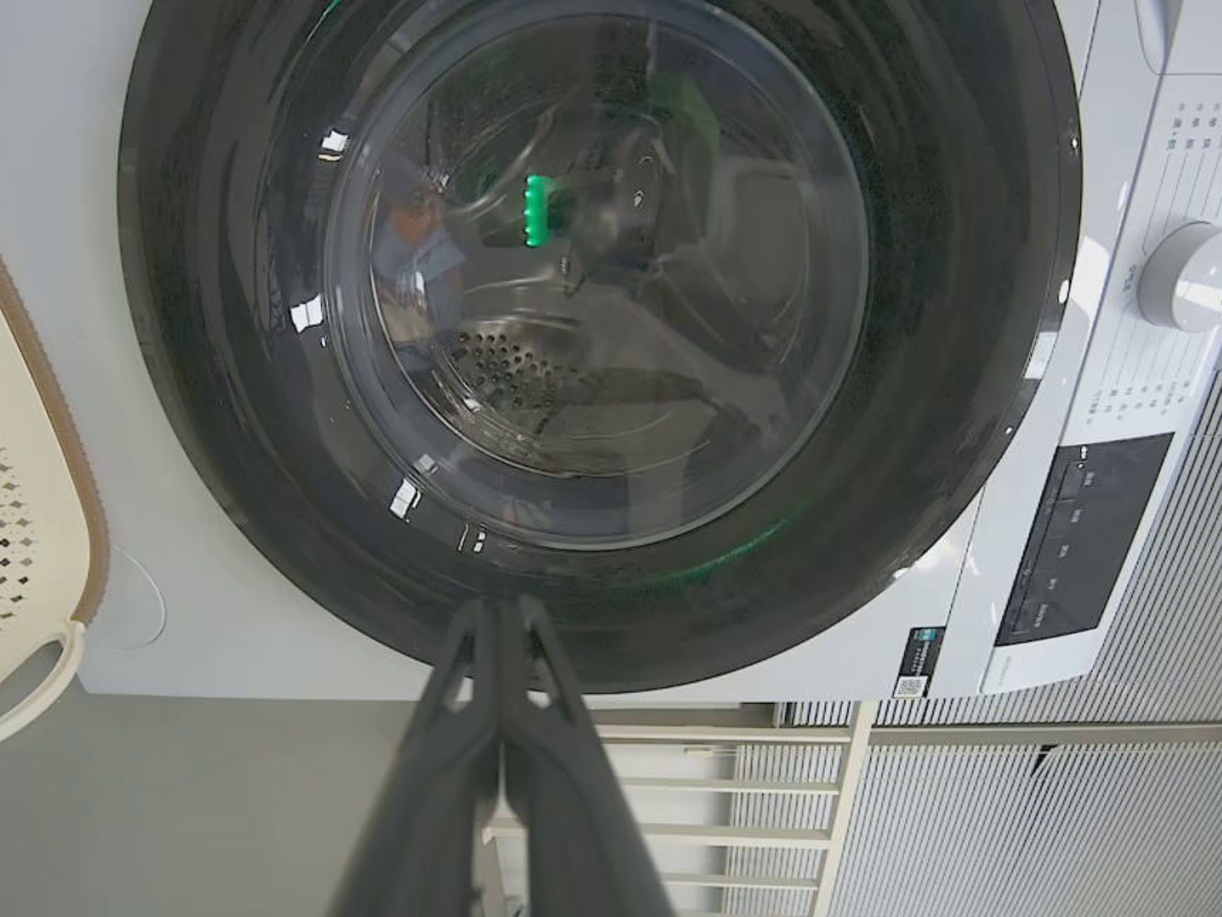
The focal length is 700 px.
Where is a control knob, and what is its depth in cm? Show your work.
Position in the image: (1195, 273)
Opposite edges: (1183, 331), (1210, 223)
Apparent span = √((1210 - 1183)² + (331 - 223)²) = 111 px
Actual span ≈ 5.3 cm
Distance from the camera = focal length × actual span / apparent span = 700 × 5.3 / 111 = 33.4 cm
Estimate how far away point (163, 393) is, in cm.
38.0
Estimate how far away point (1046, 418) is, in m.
0.374
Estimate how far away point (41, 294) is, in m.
0.400
